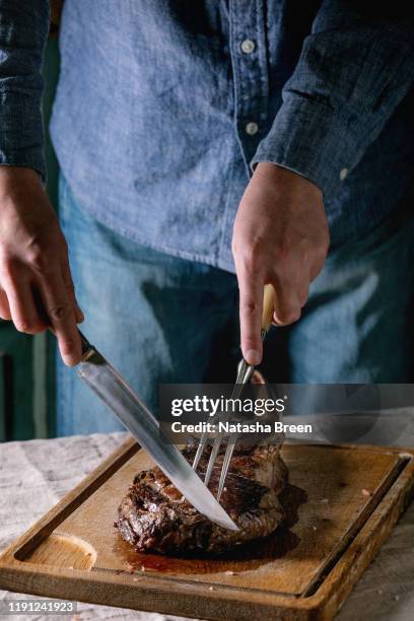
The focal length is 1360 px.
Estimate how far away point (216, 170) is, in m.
1.411
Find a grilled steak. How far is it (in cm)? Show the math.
Pixel: (192, 529)
Opposite edges: (119, 529), (283, 484)
Size in pixels = √((283 − 119)² + (529 − 484)²) = 170 px
True size ≈ 14.1 cm
Depth = focal length × true size / size in pixels = 1360 × 14.1 / 170 = 112.8 cm
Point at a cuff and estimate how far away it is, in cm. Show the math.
Pixel: (313, 142)
Opposite edges: (271, 128), (358, 158)
Size in pixels = √((358 − 271)² + (158 − 128)²) = 92 px
True size ≈ 8.3 cm
Depth = focal length × true size / size in pixels = 1360 × 8.3 / 92 = 122.7 cm
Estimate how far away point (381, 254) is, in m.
1.484
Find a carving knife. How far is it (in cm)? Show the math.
Pixel: (148, 432)
Opposite edges: (81, 335), (233, 530)
Size in pixels = √((233 − 81)² + (530 − 335)²) = 247 px
True size ≈ 20.4 cm
Depth = focal length × true size / size in pixels = 1360 × 20.4 / 247 = 112.3 cm
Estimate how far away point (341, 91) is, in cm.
123.6
